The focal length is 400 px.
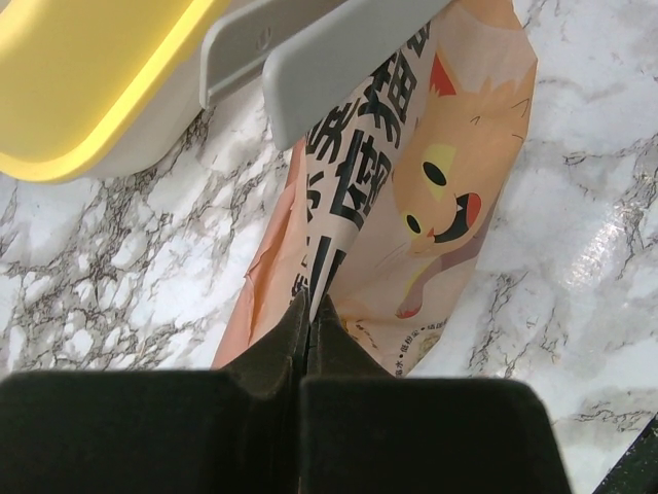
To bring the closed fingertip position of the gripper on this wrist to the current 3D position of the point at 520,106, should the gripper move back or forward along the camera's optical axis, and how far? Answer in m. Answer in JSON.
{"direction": "forward", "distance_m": 0.035}

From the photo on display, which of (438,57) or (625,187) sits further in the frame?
(625,187)

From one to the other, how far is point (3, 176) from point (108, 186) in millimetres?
121

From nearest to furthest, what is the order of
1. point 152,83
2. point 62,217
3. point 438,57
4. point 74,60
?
point 438,57 → point 74,60 → point 152,83 → point 62,217

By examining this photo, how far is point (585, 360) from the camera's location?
250 mm

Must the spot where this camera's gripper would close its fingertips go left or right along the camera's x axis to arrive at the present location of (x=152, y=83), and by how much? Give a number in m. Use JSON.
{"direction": "left", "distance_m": 0.102}

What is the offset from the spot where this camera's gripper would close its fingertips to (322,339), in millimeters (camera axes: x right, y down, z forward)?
(4, 3, -50)

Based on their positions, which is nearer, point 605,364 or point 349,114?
point 349,114

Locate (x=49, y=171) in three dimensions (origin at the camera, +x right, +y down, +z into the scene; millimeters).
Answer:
(-178, -51, 252)

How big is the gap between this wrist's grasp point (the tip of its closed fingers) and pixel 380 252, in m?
0.032

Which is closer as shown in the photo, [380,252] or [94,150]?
[380,252]

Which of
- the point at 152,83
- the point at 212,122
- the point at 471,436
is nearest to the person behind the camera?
the point at 471,436

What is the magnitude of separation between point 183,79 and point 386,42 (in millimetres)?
206

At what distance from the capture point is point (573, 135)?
26.0 cm

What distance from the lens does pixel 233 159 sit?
12.53 inches

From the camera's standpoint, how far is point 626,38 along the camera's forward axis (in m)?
0.256

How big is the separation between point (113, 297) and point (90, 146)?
14.3 centimetres

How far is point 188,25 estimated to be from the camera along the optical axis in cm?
23.6

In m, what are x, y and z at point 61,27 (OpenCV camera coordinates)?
(-0.136, -0.113, 0.201)

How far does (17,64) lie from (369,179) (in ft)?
0.654

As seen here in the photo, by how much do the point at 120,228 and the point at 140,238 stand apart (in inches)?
0.86

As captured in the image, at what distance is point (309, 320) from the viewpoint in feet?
0.372

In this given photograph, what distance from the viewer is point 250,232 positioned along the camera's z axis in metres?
0.311

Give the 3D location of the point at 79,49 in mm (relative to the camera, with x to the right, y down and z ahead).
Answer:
(-134, -108, 212)

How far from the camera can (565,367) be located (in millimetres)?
253

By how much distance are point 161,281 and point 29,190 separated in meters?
0.167

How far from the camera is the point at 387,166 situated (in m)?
0.125
